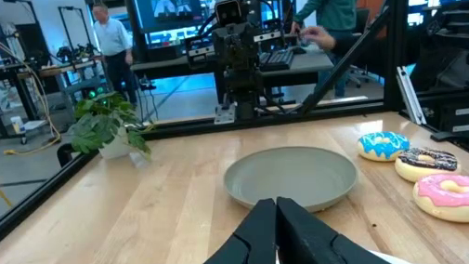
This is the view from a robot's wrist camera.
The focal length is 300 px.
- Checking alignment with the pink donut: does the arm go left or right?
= right
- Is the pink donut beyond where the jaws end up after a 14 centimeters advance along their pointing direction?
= yes
